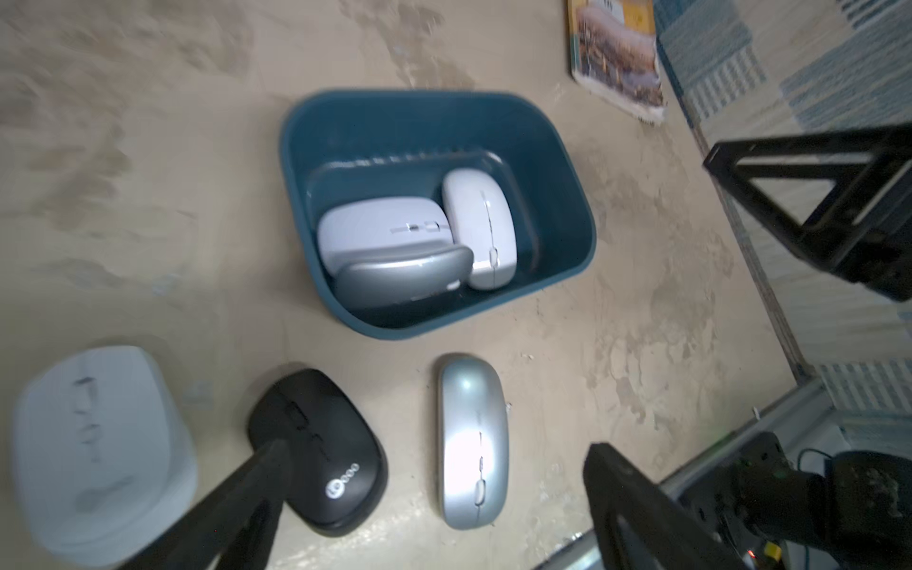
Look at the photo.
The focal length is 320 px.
Query: Current distance from fingertips to the black mouse located at <305, 412>? Measure in inches.
Result: Around 5.2 in, I'd say.
Query: Tell me the along-axis distance from the gripper's tips to the silver-grey mouse located at <473, 406>. Measure in inches.
Result: It's 4.3 in.
Query: Is the gripper's aim off the white mouse located at <476, 208> by no more than 0.58 in?
Result: Nope
Query: Where along the depth axis is the white mouse located at <476, 208>, counting from the camera? Measure in inches.
Result: Close to 10.9 in.
Query: How far do the fingertips need to slide left or right to match up with the silver-grey mouse located at <473, 406>? Measure in inches.
Result: About 0.9 in to the right, I think.
